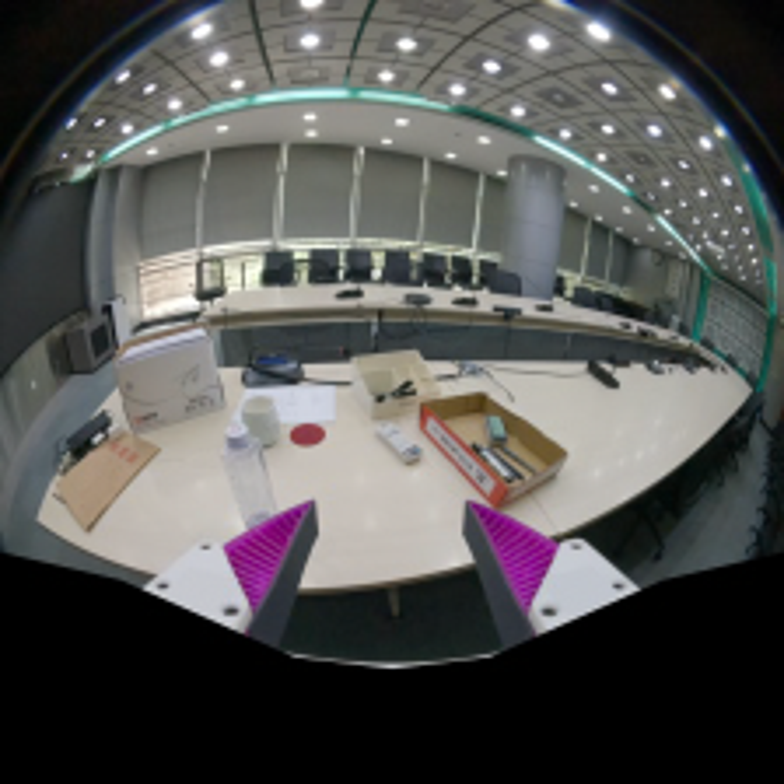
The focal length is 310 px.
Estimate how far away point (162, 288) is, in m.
3.992
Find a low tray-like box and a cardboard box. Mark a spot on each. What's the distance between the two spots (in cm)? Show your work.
Low tray-like box: at (372, 376), depth ~ 88.7 cm
Cardboard box: at (166, 376), depth ~ 64.5 cm
Difference across the image ~ 54.5 cm
Depth difference = 88.7 - 64.5 = 24.2 cm
Total distance = sqrt(difference across the image**2 + depth difference**2) = sqrt(54.5**2 + 24.2**2) = 59.6 cm
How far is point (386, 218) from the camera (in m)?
5.038
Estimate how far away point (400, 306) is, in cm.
213.7
